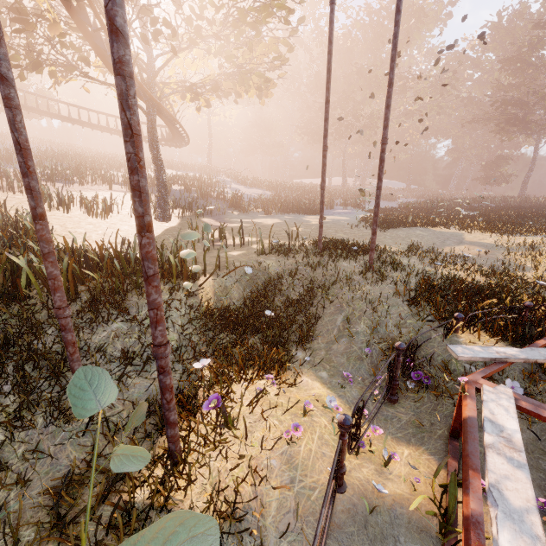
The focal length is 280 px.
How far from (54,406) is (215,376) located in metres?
2.42

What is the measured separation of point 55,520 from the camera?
10.4ft

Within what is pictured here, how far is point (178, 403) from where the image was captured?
448 cm

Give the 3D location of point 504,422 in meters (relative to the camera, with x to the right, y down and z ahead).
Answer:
(2.55, 1.65, 3.07)

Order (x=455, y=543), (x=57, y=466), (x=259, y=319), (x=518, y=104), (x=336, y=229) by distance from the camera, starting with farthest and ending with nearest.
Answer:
(x=518, y=104) → (x=336, y=229) → (x=259, y=319) → (x=57, y=466) → (x=455, y=543)

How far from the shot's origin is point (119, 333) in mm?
5654

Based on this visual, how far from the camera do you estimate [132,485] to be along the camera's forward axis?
3165 millimetres

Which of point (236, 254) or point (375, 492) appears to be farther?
point (236, 254)

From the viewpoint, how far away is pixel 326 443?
3902 mm

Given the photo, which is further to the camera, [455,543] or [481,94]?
[481,94]

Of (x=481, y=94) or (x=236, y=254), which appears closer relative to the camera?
(x=236, y=254)

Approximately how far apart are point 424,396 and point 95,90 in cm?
8120

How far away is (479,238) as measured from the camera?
1489 centimetres

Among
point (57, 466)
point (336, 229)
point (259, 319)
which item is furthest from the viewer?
point (336, 229)

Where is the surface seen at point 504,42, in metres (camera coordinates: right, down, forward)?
(44.29, -43.96, 52.78)

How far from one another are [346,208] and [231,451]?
31.3 meters

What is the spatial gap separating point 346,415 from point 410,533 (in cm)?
155

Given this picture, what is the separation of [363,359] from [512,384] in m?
2.39

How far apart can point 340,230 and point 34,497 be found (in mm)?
15780

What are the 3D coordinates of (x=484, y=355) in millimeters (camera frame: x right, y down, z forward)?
(3223, 1259, 4233)

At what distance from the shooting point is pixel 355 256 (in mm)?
9961

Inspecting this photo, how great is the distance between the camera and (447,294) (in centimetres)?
699

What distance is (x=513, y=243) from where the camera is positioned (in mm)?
13846
